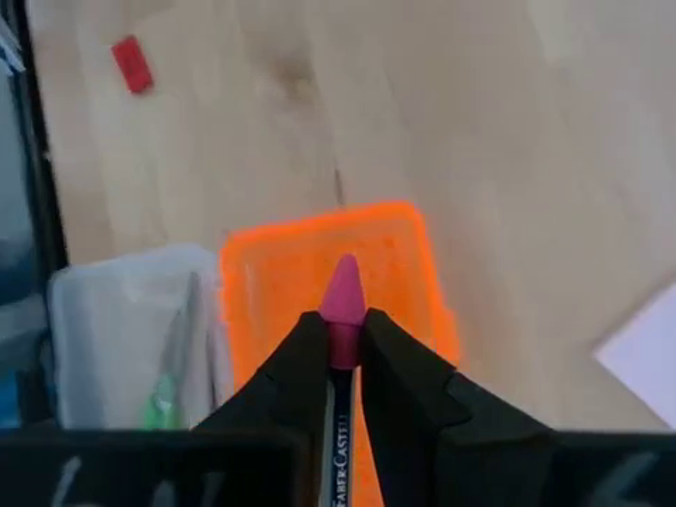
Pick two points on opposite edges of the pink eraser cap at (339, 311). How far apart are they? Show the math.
Real size: about 1.1 cm
Endpoints: (318, 311), (365, 311)
Apparent size = 365 - 318 = 47 px
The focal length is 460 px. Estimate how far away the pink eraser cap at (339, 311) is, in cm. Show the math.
Depth = focal length * real size / apparent size = 460 * 1.1 / 47 = 10.8 cm
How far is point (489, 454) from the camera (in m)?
0.047
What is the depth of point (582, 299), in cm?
27.4
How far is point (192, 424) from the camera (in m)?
0.336
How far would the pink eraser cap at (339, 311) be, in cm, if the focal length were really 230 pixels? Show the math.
Depth = focal length * real size / apparent size = 230 * 1.1 / 47 = 5.4 cm
